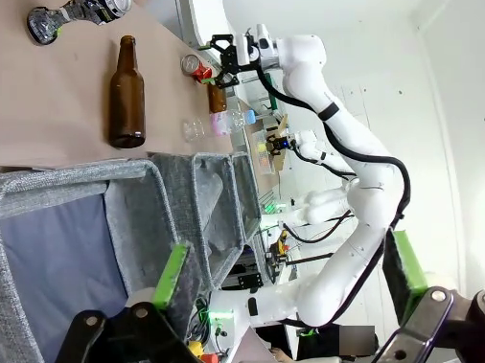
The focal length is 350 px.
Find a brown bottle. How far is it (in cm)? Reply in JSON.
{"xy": [127, 129], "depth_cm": 48.8}
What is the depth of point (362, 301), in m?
3.166
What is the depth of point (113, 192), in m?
0.450
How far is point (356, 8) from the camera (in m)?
2.907
